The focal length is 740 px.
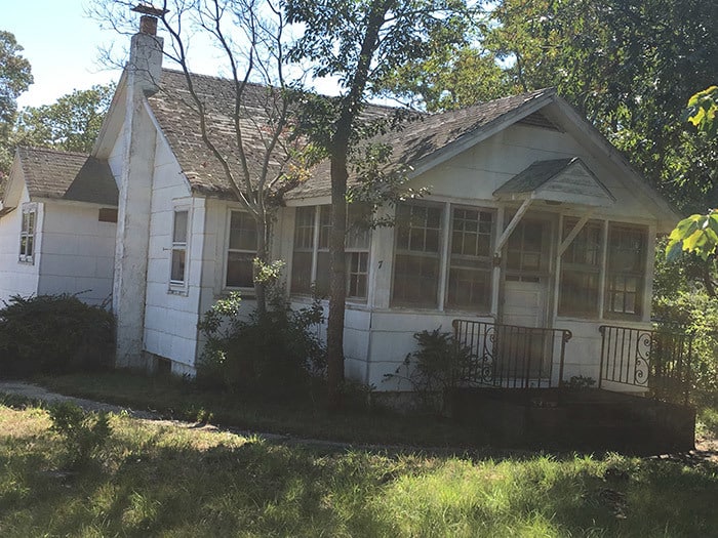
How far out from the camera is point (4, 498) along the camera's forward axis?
6000 mm

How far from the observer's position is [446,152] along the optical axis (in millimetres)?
10281

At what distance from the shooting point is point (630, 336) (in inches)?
433

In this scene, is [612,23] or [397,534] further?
[612,23]

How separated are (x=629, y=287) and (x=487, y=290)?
2.68 meters

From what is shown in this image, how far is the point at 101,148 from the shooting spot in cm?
1719

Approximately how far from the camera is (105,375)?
1348 centimetres

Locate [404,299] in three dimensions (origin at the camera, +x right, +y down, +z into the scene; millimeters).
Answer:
(662, 446, 10727)

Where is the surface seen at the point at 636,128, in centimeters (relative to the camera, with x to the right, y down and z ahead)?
(491, -249, 1309)

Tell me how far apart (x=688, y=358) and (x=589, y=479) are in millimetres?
3808

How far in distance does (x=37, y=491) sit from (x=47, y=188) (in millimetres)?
10525

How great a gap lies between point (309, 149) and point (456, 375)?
12.6ft

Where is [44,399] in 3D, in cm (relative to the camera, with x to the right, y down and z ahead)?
(-469, 194, 1102)

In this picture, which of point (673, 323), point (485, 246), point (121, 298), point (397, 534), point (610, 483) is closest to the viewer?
point (397, 534)

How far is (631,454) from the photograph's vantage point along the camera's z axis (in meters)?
9.69

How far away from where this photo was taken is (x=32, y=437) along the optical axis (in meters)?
8.04

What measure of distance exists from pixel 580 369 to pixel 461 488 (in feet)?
19.8

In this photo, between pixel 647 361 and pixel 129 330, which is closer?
pixel 647 361

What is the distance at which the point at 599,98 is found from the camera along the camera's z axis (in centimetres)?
1269

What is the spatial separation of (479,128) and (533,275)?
256 centimetres

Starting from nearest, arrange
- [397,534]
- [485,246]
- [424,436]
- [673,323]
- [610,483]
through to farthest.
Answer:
[397,534] → [610,483] → [424,436] → [485,246] → [673,323]

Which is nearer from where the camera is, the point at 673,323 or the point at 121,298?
the point at 121,298

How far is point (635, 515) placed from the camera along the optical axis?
239 inches
